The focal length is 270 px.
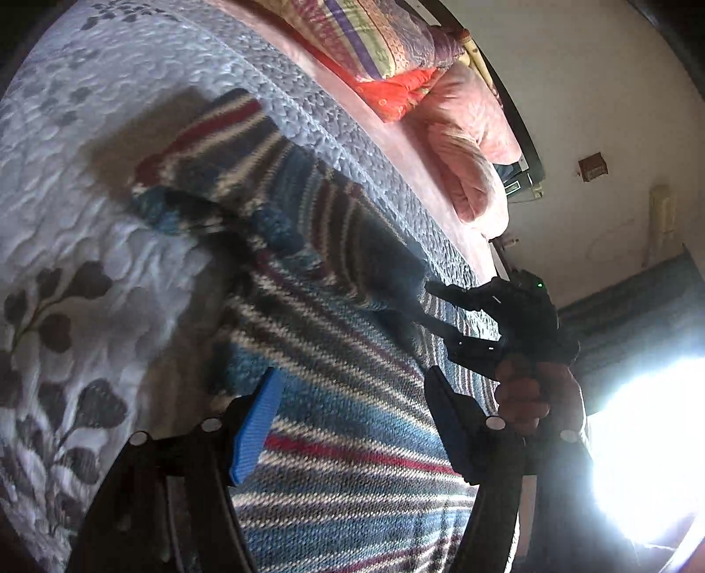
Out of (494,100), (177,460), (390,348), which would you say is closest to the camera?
(177,460)

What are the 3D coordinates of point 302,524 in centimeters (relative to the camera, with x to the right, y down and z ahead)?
(-3.1, 14.3, 12.4)

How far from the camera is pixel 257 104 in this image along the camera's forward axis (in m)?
0.183

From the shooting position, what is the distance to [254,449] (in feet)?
0.262

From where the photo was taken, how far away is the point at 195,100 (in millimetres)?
164

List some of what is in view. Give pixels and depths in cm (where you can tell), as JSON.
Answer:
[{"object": "striped sweater", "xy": [343, 440], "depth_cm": 17.5}, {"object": "quilted bed", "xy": [65, 220]}]

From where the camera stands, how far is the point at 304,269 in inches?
6.82

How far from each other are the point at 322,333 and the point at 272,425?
0.076m

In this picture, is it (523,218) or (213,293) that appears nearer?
(213,293)

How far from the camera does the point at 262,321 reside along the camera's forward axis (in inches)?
6.09

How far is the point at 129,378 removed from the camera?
93mm

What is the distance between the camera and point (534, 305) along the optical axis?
212mm

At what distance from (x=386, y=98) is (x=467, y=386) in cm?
65.3

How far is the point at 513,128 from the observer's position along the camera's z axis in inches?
47.85

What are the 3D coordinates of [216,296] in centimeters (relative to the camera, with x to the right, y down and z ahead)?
(-8.1, -0.1, 14.7)

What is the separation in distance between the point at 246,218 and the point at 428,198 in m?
0.569

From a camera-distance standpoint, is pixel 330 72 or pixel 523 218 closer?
pixel 330 72

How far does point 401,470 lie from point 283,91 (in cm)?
46.1
